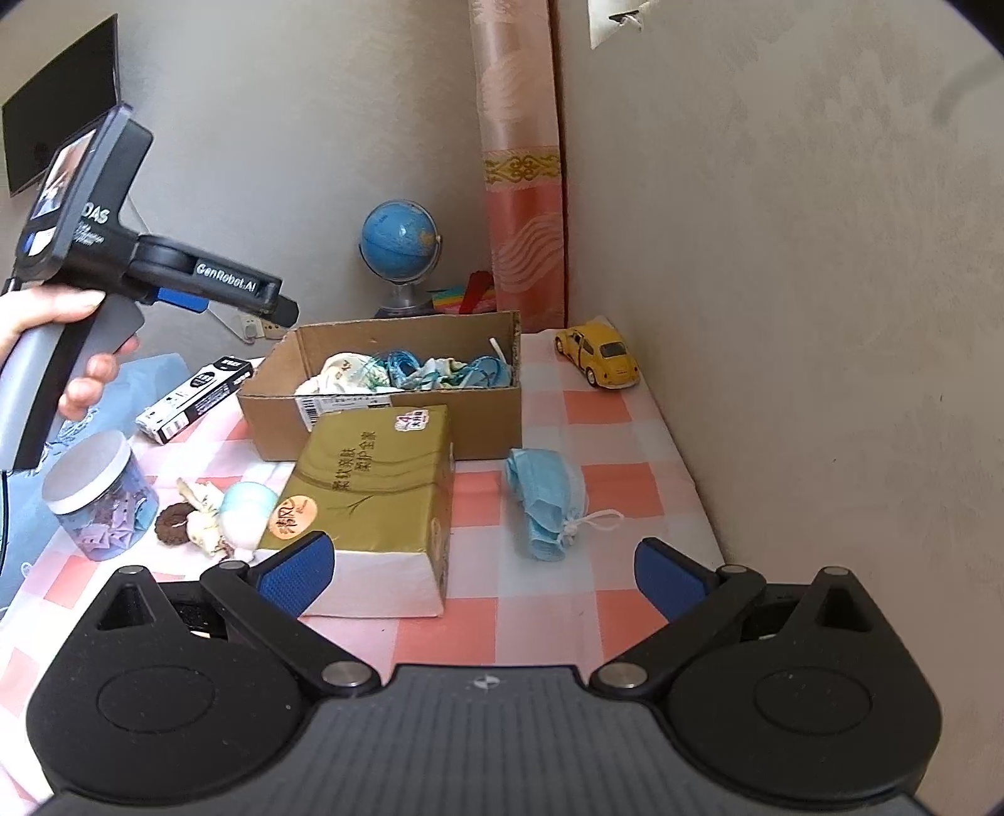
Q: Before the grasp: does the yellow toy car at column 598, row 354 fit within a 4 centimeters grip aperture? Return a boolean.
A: false
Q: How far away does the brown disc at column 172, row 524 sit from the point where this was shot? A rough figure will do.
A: 30 centimeters
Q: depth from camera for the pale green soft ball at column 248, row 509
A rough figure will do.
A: 27 centimeters
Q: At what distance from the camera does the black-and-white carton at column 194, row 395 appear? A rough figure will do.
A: 47 centimeters
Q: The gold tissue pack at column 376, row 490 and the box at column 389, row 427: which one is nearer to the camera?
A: the gold tissue pack
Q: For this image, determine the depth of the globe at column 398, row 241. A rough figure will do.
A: 106 centimeters
